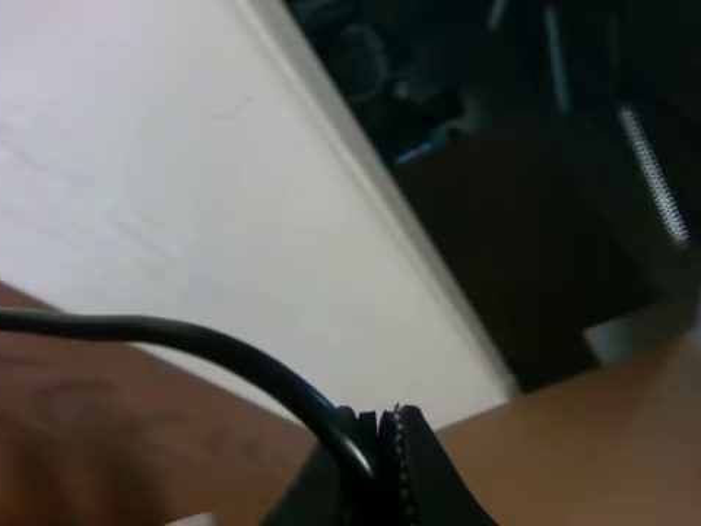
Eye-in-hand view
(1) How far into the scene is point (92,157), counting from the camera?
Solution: 16.1 inches
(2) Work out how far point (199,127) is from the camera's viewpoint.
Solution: 16.0 inches
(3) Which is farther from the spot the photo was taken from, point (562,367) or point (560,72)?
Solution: Point (562,367)
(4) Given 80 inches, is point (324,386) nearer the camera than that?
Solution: Yes
